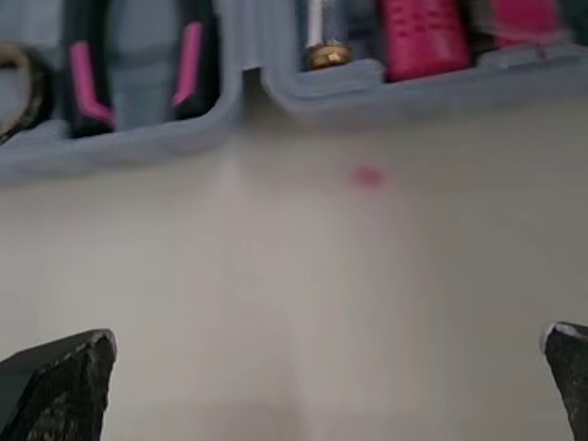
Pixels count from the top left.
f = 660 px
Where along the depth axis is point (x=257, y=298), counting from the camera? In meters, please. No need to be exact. 0.19 m
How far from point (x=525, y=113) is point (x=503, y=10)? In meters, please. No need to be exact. 0.03 m
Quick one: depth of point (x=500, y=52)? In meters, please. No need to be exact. 0.19 m
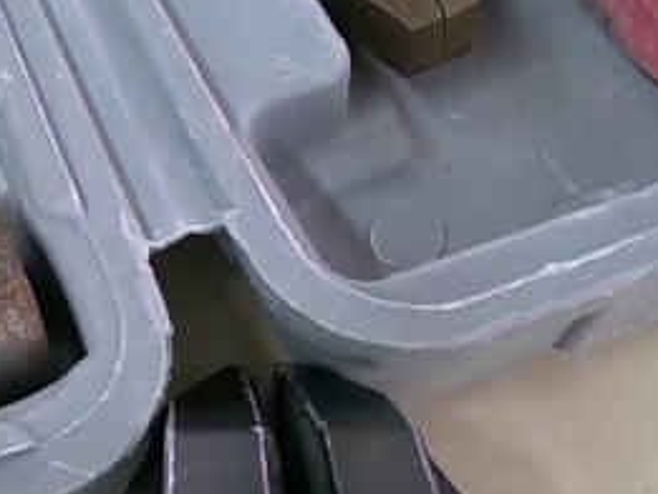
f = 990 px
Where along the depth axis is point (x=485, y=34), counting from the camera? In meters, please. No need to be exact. 0.12 m
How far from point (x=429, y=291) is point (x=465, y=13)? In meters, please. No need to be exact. 0.04 m
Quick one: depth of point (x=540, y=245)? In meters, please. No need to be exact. 0.09 m
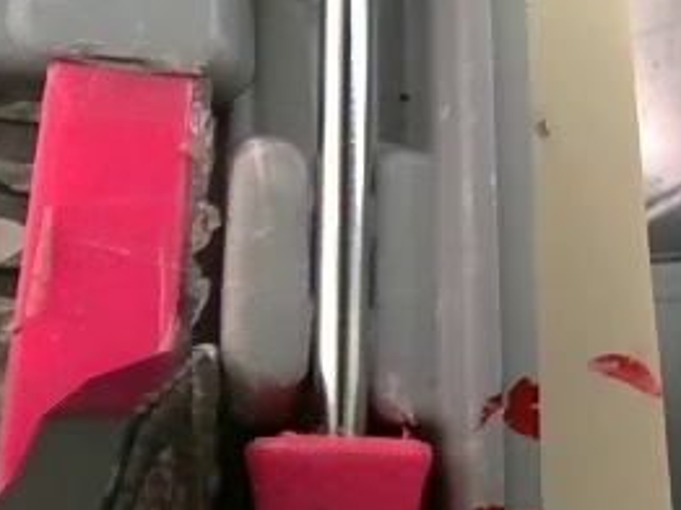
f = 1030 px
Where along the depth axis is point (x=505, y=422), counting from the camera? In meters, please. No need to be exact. 0.10 m
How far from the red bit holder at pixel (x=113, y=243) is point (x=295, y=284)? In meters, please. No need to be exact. 0.02 m
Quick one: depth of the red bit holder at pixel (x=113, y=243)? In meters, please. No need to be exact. 0.10 m
